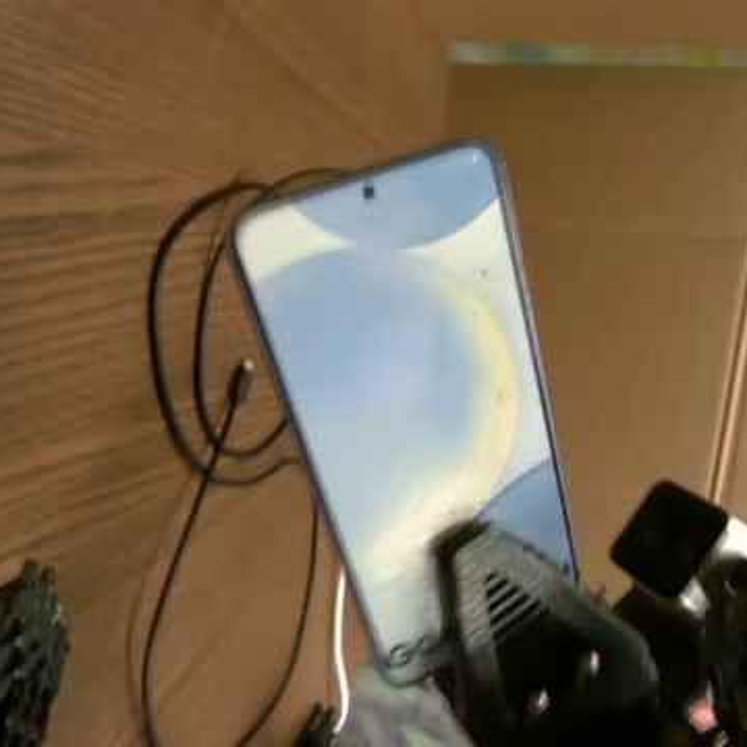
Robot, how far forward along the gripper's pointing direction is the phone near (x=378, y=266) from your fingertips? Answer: 3.9 inches.
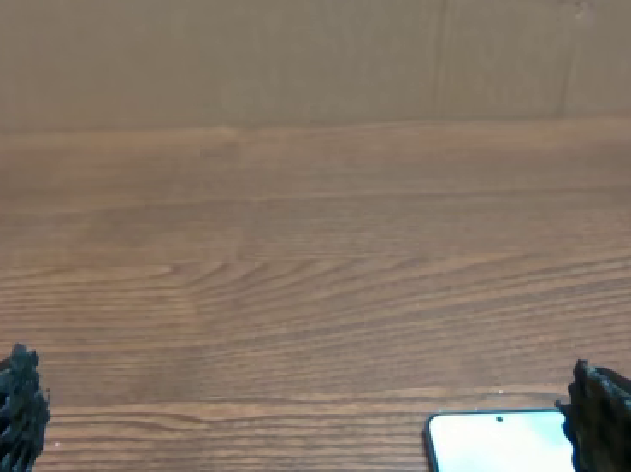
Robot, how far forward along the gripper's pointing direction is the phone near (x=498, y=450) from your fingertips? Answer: 4.5 inches.
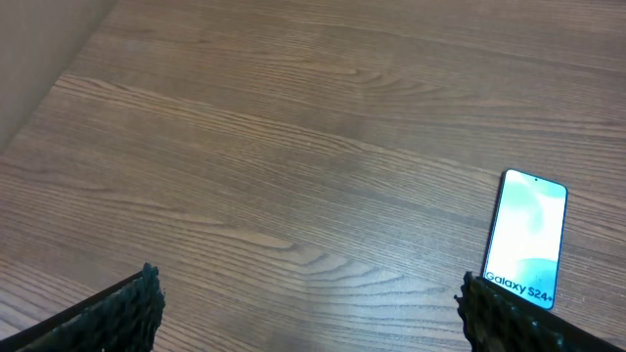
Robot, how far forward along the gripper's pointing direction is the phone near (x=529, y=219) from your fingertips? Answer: 9.7 inches.
